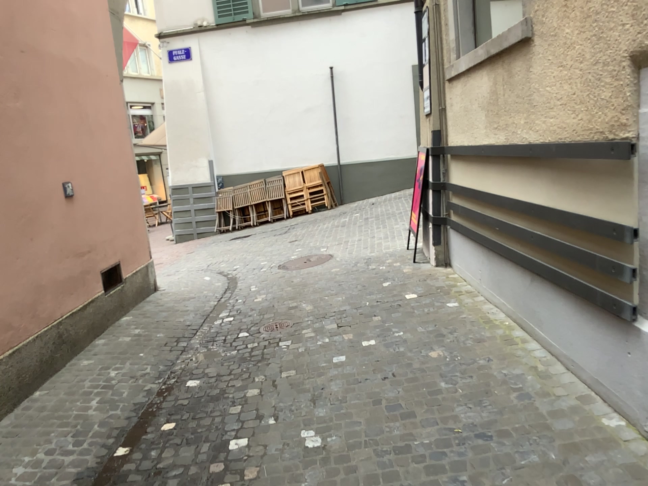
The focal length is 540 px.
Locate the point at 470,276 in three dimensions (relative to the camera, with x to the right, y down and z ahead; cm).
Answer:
(138, 30, 488)

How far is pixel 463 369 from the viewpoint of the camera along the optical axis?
3301 mm

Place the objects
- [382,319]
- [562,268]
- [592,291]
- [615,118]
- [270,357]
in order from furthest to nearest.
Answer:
1. [382,319]
2. [270,357]
3. [562,268]
4. [592,291]
5. [615,118]

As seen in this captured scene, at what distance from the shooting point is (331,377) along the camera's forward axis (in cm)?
355

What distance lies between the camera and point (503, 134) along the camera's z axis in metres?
3.79

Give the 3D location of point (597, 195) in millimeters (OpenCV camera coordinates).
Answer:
(1362, -236, 2631)

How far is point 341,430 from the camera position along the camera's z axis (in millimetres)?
2873

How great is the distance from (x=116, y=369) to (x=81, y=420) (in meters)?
0.80

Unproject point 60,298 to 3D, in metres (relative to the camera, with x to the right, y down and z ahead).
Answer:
(-2.01, 0.43, 4.20)

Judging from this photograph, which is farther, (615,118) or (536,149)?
(536,149)

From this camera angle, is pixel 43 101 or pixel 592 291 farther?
pixel 43 101

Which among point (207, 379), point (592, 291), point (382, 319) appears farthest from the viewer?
point (382, 319)

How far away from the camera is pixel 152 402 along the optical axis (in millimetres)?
3564

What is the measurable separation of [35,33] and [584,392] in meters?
4.57

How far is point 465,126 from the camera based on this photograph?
15.0 feet

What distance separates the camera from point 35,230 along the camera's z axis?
3.94 metres

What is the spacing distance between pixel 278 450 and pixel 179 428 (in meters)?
0.73

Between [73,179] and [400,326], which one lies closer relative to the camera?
[400,326]

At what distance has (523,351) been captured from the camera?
340 cm

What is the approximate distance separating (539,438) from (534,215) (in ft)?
4.69

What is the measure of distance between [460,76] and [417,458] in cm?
330

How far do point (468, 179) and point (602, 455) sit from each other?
109 inches

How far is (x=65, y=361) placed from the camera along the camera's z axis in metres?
4.24
